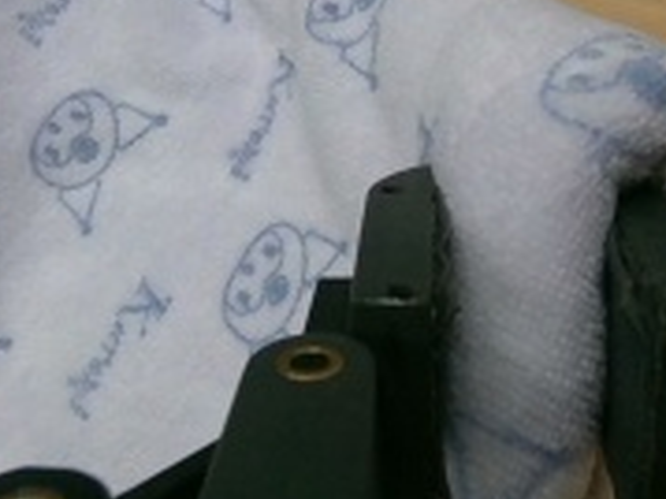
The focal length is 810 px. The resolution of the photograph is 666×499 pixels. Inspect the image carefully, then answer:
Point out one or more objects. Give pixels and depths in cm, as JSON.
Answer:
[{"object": "cloth", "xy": [526, 221], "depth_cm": 8.4}]

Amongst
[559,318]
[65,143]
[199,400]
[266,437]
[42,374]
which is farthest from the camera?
[65,143]

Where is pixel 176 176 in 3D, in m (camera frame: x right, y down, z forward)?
(-0.030, -0.014, 0.161)

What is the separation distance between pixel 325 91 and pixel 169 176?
4.2cm

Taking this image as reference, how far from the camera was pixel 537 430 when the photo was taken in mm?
83

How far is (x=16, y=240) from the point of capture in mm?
172

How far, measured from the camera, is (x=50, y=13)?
183 millimetres

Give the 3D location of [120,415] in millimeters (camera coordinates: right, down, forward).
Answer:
(-34, 26, 139)

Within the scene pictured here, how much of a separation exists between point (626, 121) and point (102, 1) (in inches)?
5.28

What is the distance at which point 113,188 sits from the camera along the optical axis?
0.168m

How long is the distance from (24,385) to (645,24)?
0.634ft

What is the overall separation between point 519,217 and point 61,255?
110mm

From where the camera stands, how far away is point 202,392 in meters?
0.132

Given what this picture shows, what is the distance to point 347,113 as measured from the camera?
12.8 centimetres

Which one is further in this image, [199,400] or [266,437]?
[199,400]

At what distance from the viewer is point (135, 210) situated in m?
0.163

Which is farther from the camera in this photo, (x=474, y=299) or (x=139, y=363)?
(x=139, y=363)

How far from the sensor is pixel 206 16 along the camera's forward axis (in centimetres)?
17.0
